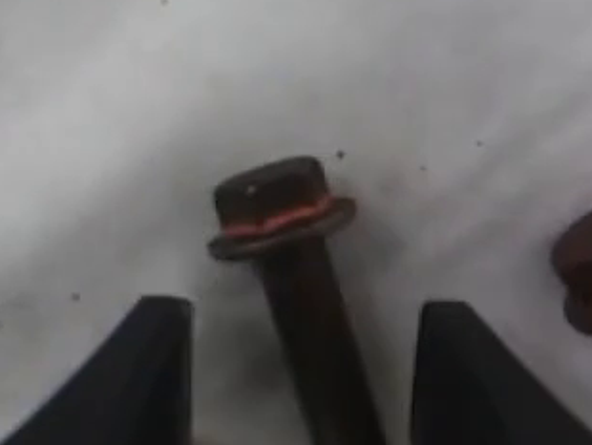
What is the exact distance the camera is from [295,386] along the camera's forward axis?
0.131 metres

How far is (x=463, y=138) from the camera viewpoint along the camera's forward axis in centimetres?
13.8

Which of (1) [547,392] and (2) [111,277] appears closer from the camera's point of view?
(1) [547,392]

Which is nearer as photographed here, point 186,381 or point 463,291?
point 186,381

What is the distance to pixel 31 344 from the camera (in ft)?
0.440

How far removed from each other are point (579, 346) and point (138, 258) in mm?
65

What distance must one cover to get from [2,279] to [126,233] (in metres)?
0.018

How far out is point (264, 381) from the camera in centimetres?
13.7

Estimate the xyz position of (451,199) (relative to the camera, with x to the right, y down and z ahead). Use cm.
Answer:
(2.3, -0.3, 13.8)

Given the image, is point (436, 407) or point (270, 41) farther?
point (270, 41)

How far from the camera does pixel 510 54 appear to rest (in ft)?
0.453

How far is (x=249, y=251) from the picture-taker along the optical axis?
0.404ft

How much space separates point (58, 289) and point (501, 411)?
69 mm

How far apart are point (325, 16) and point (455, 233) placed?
37 mm

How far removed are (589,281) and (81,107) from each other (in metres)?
0.074

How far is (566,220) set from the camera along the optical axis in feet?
0.458

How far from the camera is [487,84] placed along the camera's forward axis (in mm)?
138

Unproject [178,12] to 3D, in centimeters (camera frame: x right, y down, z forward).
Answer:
(-1.7, -3.0, 13.4)

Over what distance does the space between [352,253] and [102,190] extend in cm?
3.7

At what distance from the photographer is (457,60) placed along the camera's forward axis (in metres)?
0.137

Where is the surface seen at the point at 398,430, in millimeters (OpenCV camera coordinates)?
(15, 29, 139)
